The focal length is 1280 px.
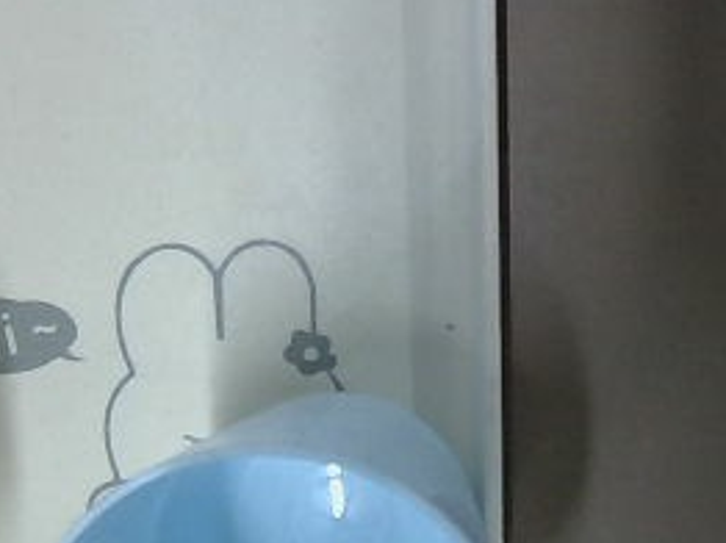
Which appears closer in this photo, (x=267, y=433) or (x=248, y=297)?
(x=267, y=433)

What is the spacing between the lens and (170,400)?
0.279 metres

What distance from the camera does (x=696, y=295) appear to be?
26.5cm

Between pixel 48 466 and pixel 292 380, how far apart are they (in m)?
0.056

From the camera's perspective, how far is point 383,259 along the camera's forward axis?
26.9 cm

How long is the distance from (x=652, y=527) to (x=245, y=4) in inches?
5.48

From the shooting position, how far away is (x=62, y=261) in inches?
10.89

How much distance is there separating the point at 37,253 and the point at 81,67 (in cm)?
4.0

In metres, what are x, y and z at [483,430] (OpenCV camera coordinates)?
(0.025, 0.033, 0.263)

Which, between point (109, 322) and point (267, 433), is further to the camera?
point (109, 322)

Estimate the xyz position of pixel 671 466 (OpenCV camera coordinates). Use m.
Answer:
(0.066, 0.042, 0.270)

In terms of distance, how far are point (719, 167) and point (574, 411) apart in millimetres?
60

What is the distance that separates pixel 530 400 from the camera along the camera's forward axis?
27.2 cm

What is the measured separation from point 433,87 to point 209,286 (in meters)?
0.063

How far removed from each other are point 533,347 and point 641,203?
38mm

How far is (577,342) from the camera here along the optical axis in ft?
0.883

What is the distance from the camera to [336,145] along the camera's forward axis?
0.267 meters

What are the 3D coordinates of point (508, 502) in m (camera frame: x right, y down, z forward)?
(0.031, 0.050, 0.275)

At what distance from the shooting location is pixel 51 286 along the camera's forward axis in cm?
27.8

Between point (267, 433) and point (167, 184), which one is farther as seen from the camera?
point (167, 184)

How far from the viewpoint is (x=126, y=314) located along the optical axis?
10.90 inches
